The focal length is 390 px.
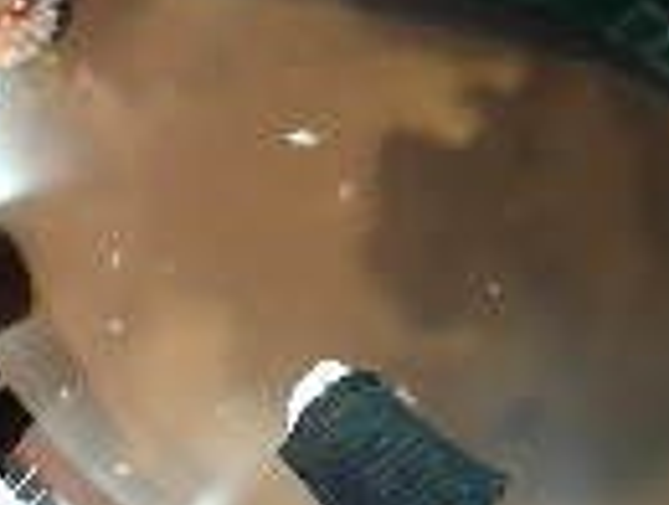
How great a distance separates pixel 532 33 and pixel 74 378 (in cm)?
41.2

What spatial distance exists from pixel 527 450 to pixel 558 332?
2.63 inches

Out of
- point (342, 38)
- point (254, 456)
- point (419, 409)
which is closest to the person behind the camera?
point (342, 38)

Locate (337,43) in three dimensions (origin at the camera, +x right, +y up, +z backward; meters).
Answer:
(0.004, 0.078, -0.140)

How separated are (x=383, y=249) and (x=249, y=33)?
104 mm

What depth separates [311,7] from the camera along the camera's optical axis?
13.7 centimetres

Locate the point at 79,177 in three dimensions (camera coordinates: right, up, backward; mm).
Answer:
(-153, 51, -206)

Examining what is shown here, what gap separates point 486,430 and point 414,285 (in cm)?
8.2

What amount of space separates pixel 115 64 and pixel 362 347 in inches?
7.42

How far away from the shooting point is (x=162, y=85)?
16.7 centimetres

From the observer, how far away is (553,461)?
0.548 feet

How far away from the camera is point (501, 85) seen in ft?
0.418

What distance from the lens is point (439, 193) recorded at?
14.7 cm

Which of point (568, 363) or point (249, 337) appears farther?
point (249, 337)

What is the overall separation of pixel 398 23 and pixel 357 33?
0.015 meters

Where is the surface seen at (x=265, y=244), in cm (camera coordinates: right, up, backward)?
(-3.2, 0.4, -18.1)

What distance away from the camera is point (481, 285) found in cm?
15.4

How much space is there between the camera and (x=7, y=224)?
0.839 ft

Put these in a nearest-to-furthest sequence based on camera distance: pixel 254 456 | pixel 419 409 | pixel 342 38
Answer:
pixel 342 38 < pixel 419 409 < pixel 254 456

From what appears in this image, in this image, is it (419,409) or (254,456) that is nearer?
(419,409)

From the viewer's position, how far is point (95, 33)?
0.546 feet

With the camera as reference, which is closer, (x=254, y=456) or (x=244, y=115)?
(x=244, y=115)

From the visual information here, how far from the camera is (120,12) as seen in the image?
0.159m
